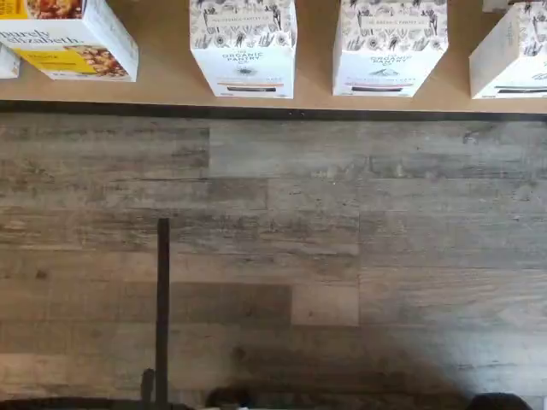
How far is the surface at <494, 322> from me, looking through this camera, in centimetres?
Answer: Depth: 81.2 centimetres.
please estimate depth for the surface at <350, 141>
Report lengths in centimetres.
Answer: It's about 84.5 centimetres away.
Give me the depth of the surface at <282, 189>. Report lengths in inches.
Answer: 33.1 inches or so.
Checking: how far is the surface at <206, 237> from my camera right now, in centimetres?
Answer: 83.8 centimetres from the camera.
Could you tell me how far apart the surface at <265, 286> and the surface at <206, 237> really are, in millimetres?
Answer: 124 millimetres or so.
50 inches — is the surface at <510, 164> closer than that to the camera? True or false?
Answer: true
